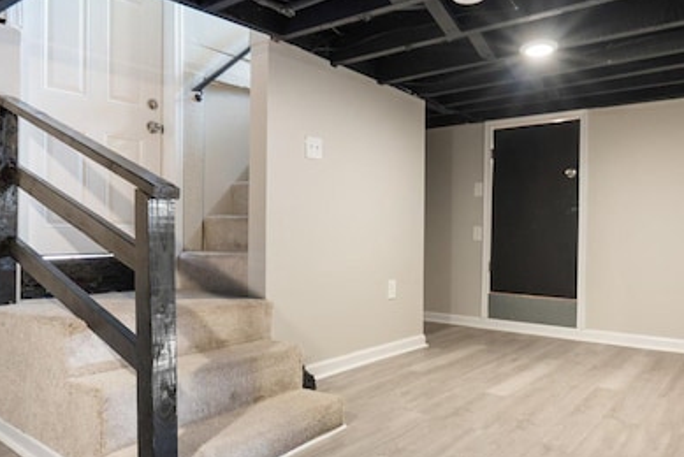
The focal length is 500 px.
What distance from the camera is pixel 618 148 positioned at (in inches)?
160

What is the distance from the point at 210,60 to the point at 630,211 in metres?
3.52

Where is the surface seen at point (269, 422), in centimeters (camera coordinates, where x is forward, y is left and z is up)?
(206, 29, -80)

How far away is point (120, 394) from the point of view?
5.99ft

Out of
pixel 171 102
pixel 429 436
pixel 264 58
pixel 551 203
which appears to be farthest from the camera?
pixel 551 203

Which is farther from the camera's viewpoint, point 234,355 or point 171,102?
point 171,102

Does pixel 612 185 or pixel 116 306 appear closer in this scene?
pixel 116 306

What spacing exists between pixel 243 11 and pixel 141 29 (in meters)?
1.05

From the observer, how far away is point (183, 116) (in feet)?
11.6

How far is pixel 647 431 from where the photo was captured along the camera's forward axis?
2.18 m

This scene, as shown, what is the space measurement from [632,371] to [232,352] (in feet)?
8.71

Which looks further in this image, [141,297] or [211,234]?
[211,234]

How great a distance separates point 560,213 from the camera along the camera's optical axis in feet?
14.4

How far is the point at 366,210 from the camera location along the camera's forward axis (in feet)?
11.8

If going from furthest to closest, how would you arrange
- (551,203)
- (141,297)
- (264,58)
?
1. (551,203)
2. (264,58)
3. (141,297)

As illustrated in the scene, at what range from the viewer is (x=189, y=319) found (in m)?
2.43

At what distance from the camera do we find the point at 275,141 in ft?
9.80

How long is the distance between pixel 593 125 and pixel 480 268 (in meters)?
1.70

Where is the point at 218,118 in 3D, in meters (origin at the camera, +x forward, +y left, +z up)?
(3.72, 0.85, 0.77)

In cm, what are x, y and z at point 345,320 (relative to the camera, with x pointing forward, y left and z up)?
(342, -4, -64)

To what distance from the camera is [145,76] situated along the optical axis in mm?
3470

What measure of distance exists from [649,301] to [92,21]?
177 inches

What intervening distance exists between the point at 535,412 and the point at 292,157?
2.00 m
